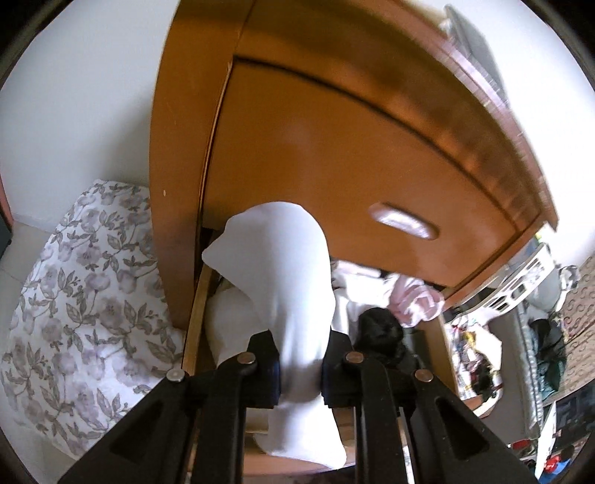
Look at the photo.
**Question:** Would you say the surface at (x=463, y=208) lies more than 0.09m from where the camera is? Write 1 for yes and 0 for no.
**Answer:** 1

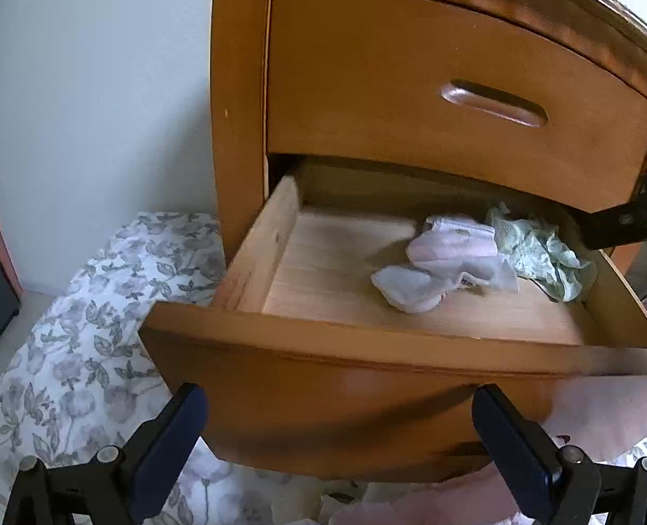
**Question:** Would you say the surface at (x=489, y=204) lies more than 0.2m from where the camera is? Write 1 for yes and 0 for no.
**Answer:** 1

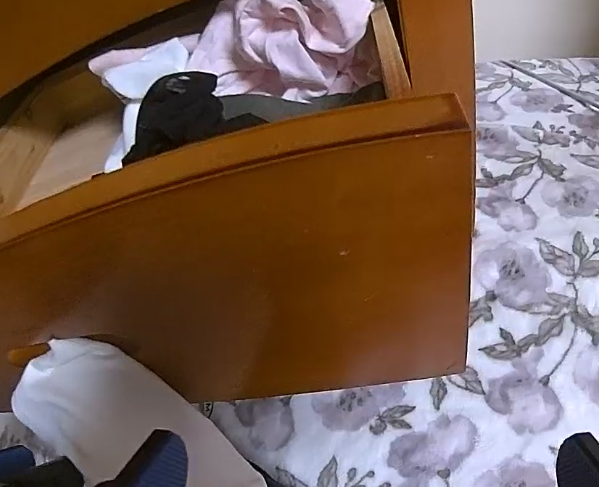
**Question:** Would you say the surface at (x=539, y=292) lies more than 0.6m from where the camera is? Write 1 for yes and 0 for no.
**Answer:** 0

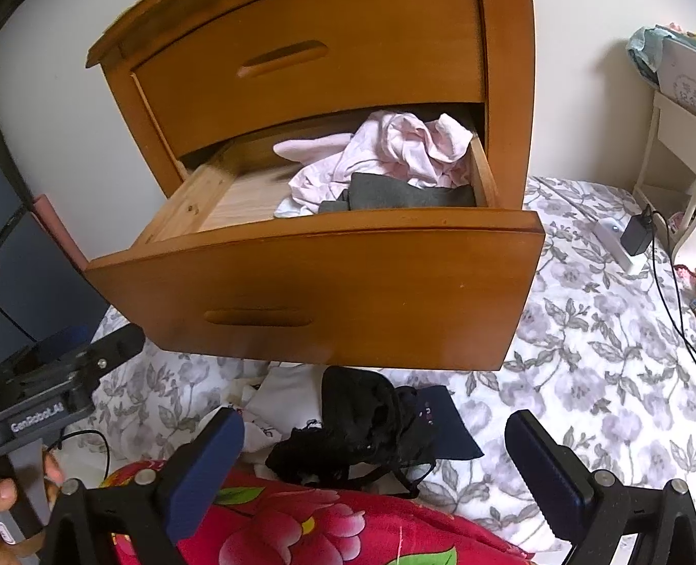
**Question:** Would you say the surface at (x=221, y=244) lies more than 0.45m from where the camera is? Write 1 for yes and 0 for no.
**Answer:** 0

